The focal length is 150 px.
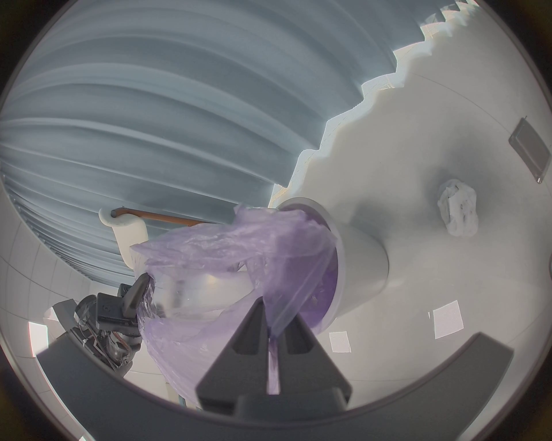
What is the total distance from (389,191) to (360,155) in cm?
15.3

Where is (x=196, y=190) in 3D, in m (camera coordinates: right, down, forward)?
(-0.346, -0.135, 0.602)

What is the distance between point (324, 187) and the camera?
50.0cm

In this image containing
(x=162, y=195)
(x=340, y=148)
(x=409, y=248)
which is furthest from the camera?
(x=162, y=195)

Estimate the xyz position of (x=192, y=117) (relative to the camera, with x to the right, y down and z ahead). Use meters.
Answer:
(-0.274, -0.339, 0.390)

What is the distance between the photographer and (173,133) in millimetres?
382

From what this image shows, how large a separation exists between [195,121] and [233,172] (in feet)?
0.912

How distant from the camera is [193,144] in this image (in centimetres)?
42.8

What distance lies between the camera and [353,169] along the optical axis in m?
0.410

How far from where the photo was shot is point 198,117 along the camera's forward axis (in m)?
0.399

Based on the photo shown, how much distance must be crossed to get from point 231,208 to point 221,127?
440mm

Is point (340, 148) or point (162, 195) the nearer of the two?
point (340, 148)

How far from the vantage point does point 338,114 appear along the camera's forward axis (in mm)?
467

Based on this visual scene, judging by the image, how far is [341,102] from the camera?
413mm

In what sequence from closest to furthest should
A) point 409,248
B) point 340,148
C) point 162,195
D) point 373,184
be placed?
1. point 409,248
2. point 373,184
3. point 340,148
4. point 162,195

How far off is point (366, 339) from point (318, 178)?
518 millimetres

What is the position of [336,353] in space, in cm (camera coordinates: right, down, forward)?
(16.7, 35.9, 30.2)

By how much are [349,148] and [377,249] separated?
336 millimetres

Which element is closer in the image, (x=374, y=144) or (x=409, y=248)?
(x=409, y=248)

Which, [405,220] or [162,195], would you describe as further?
[162,195]

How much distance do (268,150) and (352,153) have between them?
1.020ft

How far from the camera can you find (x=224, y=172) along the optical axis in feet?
2.060

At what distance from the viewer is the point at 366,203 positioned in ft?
1.187
